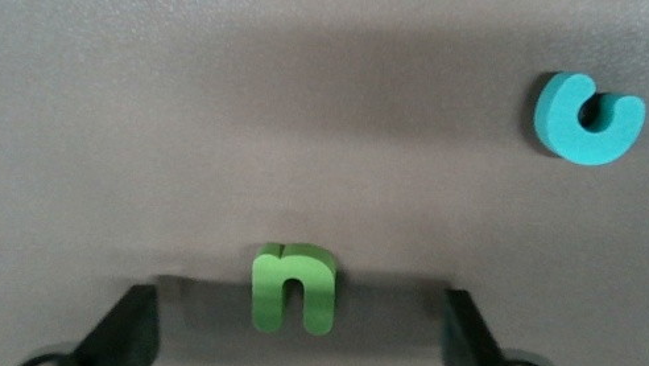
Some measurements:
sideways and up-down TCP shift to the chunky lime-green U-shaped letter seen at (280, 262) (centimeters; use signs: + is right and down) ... -0.4, -2.5
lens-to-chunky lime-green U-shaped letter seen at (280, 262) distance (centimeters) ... 14.3
